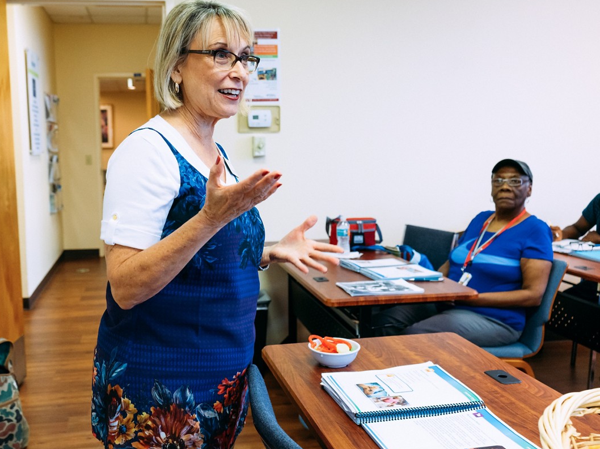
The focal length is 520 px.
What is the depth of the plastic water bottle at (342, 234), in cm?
291.6
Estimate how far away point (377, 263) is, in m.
2.639
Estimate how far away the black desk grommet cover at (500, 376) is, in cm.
124.5
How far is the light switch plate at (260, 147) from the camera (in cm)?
332.4
